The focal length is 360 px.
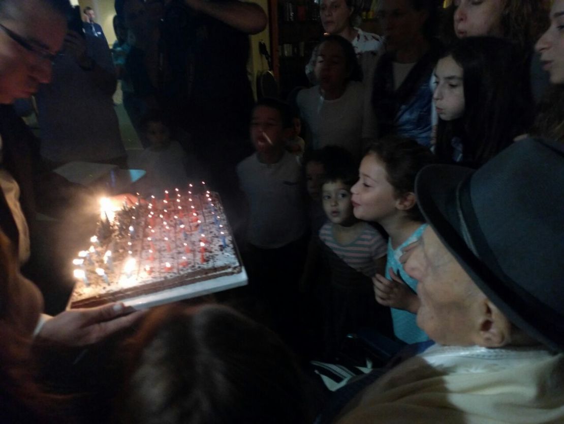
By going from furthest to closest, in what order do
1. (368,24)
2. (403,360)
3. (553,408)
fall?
(368,24), (403,360), (553,408)

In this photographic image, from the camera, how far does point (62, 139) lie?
1.08 meters

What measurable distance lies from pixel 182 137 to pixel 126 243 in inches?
27.6

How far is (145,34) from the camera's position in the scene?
139 centimetres

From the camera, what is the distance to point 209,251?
118 cm

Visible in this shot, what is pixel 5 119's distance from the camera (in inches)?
33.1

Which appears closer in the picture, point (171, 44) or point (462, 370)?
point (462, 370)

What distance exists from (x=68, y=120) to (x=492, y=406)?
124cm

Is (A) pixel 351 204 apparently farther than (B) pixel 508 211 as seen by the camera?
Yes

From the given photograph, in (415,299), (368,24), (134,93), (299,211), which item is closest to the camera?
(415,299)

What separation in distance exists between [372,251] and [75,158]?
3.68 ft

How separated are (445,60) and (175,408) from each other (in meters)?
1.49

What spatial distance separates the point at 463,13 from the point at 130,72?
1377mm

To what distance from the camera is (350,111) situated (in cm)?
187

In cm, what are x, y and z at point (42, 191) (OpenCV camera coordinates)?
(-64, -6, 97)

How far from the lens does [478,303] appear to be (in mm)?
609

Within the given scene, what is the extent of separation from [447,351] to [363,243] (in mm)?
827

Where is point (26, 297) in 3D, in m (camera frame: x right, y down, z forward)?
(-0.60, 0.20, 0.85)

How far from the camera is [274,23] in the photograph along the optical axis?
1883mm

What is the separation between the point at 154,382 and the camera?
0.54 m

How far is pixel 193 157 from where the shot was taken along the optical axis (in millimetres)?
1816

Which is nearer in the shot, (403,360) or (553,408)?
(553,408)

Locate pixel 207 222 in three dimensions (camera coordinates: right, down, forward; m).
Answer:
(-0.29, 0.04, 1.40)
